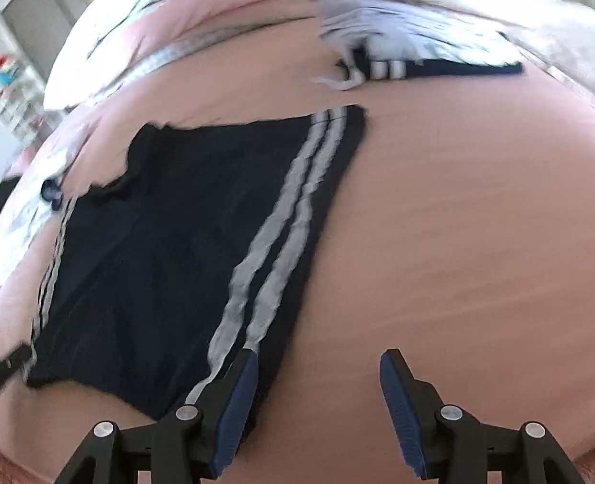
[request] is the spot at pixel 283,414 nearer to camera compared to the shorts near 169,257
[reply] Yes.
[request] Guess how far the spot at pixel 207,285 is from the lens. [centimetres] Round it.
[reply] 18 centimetres.
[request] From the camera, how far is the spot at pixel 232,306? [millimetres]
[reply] 170 millimetres.
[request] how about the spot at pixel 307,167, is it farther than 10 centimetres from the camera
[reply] Yes.
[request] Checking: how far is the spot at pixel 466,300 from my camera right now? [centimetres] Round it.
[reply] 14 centimetres.
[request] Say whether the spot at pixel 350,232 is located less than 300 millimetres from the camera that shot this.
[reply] Yes.
